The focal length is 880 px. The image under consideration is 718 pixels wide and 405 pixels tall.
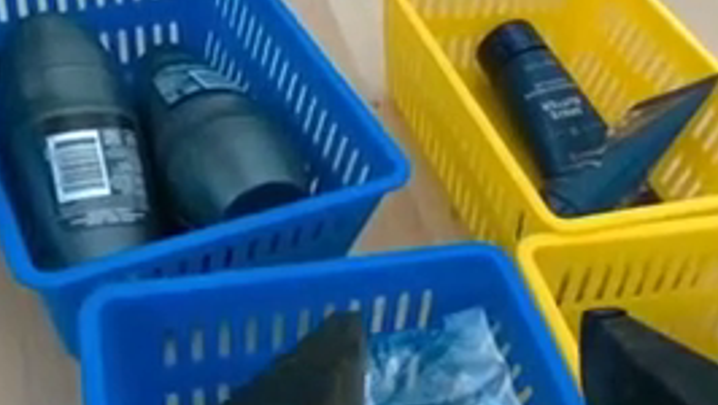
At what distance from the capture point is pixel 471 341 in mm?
239

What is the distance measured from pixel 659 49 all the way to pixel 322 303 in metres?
0.195

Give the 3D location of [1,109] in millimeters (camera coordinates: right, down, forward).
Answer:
(-116, -30, 289)

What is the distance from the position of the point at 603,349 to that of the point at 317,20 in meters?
0.331

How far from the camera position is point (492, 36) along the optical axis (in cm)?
36.8

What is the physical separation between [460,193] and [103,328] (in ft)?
0.480

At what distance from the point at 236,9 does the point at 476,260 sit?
14.9 centimetres

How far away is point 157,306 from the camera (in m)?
0.216

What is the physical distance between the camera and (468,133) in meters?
0.289

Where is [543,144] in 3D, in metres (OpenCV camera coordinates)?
(0.073, -0.023, 0.343)

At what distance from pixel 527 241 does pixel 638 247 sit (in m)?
0.037

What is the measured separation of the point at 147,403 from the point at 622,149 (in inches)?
7.13

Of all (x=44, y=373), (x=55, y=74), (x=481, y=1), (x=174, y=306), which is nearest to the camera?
(x=174, y=306)

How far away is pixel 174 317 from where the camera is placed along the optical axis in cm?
22.0

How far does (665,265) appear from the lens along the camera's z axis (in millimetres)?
269

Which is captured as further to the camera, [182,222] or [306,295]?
[182,222]

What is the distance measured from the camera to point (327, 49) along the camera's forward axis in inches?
15.50

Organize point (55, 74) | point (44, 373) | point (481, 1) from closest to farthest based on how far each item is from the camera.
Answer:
point (44, 373) < point (55, 74) < point (481, 1)

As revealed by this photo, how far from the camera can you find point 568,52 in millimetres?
387

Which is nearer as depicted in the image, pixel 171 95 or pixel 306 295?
pixel 306 295

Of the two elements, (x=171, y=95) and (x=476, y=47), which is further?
(x=476, y=47)

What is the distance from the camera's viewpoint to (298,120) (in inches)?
11.84

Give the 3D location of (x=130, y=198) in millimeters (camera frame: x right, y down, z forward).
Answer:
(-70, -1, 272)
